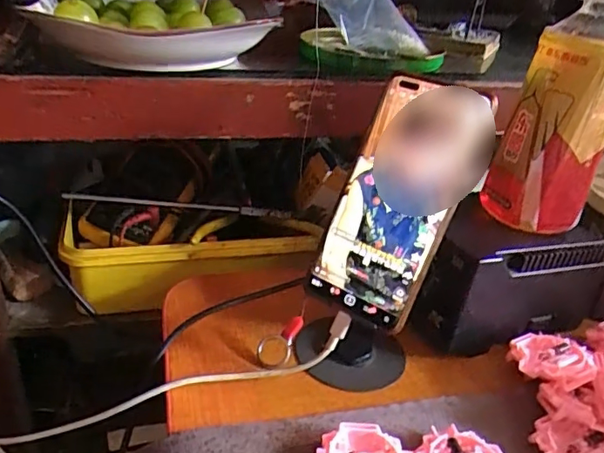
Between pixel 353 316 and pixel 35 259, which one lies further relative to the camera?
pixel 35 259

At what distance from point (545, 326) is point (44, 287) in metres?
0.465

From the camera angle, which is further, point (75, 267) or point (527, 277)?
point (75, 267)

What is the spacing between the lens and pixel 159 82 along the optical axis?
1.382ft

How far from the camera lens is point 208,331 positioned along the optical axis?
425 mm

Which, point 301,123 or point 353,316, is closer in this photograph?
point 353,316

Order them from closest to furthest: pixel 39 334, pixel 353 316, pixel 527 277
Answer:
pixel 353 316, pixel 527 277, pixel 39 334

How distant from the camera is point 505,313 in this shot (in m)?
0.418

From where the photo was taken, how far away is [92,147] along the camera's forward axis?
1.948 ft

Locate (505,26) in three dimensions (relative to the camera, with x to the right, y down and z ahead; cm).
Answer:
(26.7, -26.2, 73.1)

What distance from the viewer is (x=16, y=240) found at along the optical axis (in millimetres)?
510

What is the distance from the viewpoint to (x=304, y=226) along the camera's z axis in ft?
1.863

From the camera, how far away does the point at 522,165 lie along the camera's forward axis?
16.91 inches

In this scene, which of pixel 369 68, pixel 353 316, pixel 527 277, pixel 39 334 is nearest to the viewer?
pixel 353 316

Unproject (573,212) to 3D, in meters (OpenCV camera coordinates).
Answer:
(0.212, -0.011, 0.439)

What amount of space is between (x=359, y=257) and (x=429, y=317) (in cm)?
9.4

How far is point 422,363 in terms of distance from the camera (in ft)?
1.366

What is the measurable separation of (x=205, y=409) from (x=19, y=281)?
26.0 cm

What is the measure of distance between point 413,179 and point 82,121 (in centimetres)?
24.8

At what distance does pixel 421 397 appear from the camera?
385 mm

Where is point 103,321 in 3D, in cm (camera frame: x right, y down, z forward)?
(-19.4, 9.3, 52.6)

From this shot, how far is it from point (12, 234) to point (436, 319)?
1.338 ft

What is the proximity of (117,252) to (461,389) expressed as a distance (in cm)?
30.9
